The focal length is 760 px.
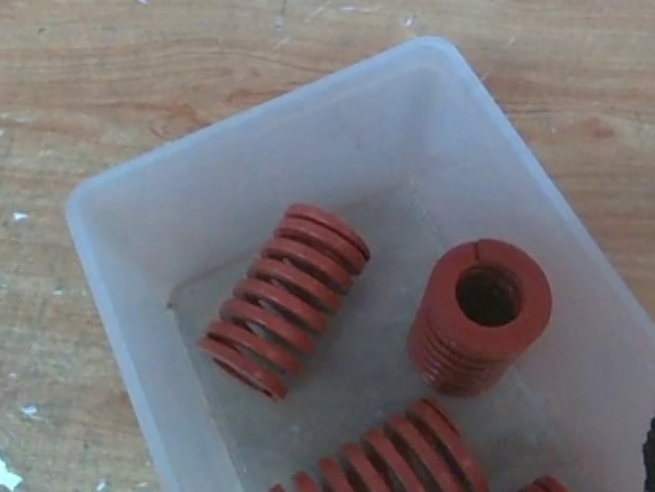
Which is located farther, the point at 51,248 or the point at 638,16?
the point at 638,16

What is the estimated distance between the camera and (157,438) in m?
0.159

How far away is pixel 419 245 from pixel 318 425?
0.065 m

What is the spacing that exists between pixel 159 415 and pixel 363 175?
0.103 metres

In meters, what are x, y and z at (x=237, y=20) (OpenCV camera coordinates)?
(-0.035, -0.089, 0.287)

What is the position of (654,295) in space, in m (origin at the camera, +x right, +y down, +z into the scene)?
(0.102, 0.015, 0.244)

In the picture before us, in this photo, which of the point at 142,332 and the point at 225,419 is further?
the point at 225,419

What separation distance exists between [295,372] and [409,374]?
0.040 m

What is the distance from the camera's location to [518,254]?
19.4 cm

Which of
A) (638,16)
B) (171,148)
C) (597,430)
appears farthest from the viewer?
(638,16)

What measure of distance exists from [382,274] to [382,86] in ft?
0.230

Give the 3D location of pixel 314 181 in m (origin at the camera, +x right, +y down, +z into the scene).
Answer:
(-0.004, -0.020, 0.227)

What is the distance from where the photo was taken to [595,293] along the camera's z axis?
0.178 metres

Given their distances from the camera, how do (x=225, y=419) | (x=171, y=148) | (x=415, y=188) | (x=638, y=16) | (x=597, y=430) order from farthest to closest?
(x=638, y=16)
(x=415, y=188)
(x=225, y=419)
(x=597, y=430)
(x=171, y=148)

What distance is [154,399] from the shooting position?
169 millimetres

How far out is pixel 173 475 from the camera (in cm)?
15.7

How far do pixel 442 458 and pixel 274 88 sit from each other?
0.473 ft

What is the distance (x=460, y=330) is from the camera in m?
0.186

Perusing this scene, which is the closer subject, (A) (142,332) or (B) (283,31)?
(A) (142,332)

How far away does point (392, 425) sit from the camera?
20.3 centimetres

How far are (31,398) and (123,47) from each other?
13.4cm

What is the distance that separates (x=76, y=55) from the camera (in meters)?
0.283

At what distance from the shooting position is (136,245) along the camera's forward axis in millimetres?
210
